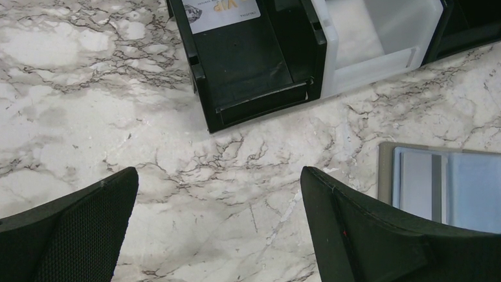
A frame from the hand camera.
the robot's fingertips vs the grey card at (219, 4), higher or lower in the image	lower
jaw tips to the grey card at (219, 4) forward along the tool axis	0.237 m
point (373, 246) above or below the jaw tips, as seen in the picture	below
